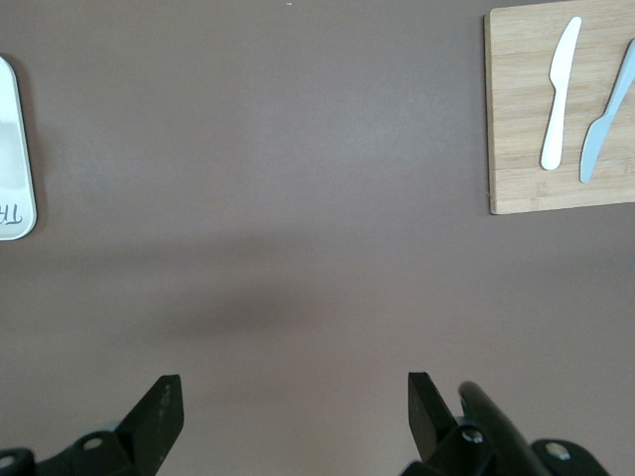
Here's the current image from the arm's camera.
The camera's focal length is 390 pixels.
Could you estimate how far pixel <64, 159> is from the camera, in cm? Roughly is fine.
Depth: 46 cm.
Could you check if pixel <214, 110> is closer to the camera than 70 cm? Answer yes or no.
Yes
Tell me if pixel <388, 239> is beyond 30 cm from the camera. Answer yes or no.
Yes
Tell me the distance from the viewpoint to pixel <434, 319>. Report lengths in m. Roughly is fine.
Maybe 0.50 m.
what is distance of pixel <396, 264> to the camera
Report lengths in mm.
492 mm.
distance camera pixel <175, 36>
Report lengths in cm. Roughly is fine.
Somewhere near 45 cm.
